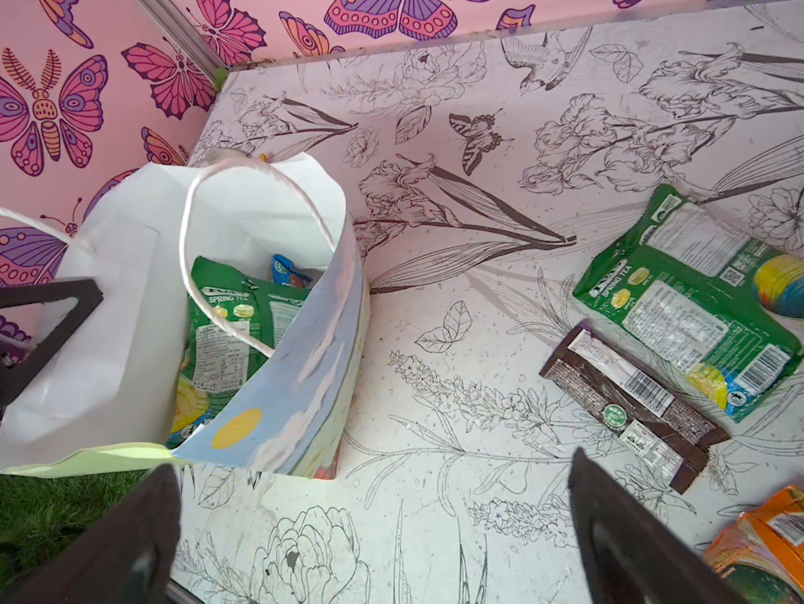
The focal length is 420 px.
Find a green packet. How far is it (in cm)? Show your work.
Position in the image: (726, 305)
Edges: (662, 357), (754, 238)
Span in pixels = sqrt((754 - 662)^2 + (357 - 238)^2) = 150 px
True span: about 11.8 cm
Depth = focal length * true span / span in pixels = 420 * 11.8 / 150 = 33.0 cm
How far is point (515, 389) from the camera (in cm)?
40.1
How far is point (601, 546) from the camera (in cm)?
8.2
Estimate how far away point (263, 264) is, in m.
0.477
